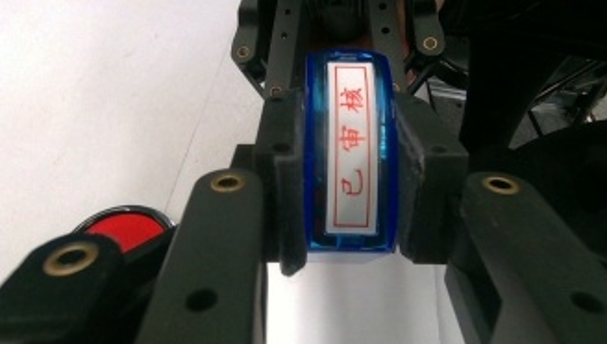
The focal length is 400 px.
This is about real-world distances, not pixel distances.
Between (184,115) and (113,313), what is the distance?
0.929ft

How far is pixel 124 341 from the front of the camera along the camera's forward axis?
0.065 metres

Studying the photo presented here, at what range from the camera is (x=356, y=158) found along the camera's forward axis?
10.5 centimetres

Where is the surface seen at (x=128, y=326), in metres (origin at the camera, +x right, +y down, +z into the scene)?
(-0.028, 0.025, 0.066)

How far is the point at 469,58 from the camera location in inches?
16.45

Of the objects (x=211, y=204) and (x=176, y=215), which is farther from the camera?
(x=176, y=215)

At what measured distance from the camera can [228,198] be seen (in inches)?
3.02

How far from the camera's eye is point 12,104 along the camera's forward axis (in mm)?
319

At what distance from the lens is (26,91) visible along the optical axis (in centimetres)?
32.9

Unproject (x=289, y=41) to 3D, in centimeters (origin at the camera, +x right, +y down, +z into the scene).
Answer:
(-0.6, -5.3, 16.3)

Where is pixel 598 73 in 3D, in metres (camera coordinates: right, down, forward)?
(0.581, -0.195, 0.763)

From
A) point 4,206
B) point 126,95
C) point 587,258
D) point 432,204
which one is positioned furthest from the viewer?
point 126,95

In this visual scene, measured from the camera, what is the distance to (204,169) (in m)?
0.297

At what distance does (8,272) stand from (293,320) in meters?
0.167

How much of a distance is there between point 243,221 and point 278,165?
1.9 cm

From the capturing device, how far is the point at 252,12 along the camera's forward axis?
16.0cm

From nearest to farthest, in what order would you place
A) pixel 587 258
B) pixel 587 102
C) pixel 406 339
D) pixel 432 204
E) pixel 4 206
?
pixel 587 258 → pixel 432 204 → pixel 406 339 → pixel 4 206 → pixel 587 102

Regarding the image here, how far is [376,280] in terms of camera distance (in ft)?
0.837

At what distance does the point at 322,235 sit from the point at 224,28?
0.359m

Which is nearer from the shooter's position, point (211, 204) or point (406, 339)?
point (211, 204)

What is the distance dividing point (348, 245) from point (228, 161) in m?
0.213

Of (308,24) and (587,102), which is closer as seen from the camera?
(308,24)

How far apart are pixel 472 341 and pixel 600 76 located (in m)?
0.918
